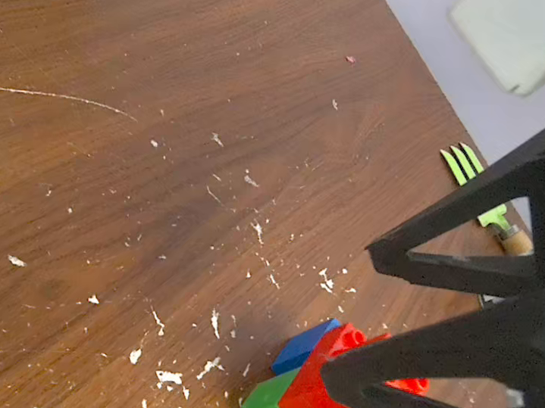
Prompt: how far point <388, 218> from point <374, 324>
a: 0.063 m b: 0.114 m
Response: b

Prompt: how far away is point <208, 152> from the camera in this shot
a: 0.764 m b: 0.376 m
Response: b

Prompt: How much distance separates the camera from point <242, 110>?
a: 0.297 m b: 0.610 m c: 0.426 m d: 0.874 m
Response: c

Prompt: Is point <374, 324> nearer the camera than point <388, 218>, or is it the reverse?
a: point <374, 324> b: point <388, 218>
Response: a

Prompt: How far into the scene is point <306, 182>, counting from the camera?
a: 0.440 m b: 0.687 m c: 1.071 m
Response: a

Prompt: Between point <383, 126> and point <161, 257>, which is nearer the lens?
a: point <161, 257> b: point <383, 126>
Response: a

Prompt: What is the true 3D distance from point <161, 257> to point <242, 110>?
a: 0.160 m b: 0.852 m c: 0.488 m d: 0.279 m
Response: a

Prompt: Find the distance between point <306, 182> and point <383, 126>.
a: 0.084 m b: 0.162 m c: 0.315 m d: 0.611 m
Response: b

